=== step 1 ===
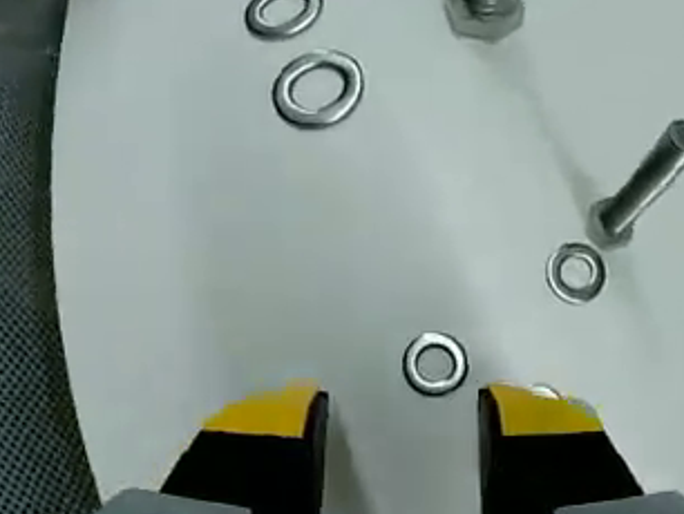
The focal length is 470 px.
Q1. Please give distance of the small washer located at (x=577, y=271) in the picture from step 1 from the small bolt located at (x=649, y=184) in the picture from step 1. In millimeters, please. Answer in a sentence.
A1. I'd say 41 mm.

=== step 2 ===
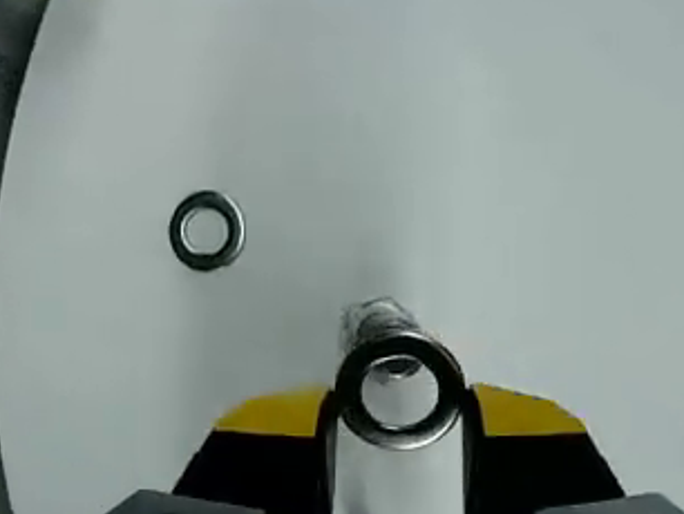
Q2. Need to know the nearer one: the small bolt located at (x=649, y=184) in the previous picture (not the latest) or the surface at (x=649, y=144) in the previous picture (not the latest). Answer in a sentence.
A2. It looks like the small bolt located at (x=649, y=184) in the previous picture (not the latest) is nearer.

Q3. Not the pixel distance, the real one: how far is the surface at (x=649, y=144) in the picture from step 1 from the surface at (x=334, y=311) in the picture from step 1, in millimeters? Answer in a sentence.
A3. I get 127 mm.

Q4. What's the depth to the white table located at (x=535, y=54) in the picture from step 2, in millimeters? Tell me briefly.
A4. 223 mm.

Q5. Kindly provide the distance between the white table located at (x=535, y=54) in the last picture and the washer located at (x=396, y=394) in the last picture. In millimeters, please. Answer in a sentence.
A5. That's roughly 189 mm.

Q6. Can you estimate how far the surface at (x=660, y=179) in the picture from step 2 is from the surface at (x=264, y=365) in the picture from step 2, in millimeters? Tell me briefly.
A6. About 228 mm, straight-line.

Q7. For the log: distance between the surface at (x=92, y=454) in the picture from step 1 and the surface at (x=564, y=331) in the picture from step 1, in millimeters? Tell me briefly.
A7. Just about 172 mm.

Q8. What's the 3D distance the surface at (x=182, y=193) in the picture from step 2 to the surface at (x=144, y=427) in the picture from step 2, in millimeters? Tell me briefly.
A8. Approximately 116 mm.

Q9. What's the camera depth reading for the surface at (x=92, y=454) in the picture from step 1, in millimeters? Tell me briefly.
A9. Looks like 151 mm.

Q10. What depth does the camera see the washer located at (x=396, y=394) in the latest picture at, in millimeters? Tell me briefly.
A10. Roughly 206 mm from the viewpoint.

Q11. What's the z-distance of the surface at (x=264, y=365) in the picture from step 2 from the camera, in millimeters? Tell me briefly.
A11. Approximately 208 mm.

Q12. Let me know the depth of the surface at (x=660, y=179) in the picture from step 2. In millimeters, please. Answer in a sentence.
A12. The camera is 217 mm from the surface at (x=660, y=179) in the picture from step 2.

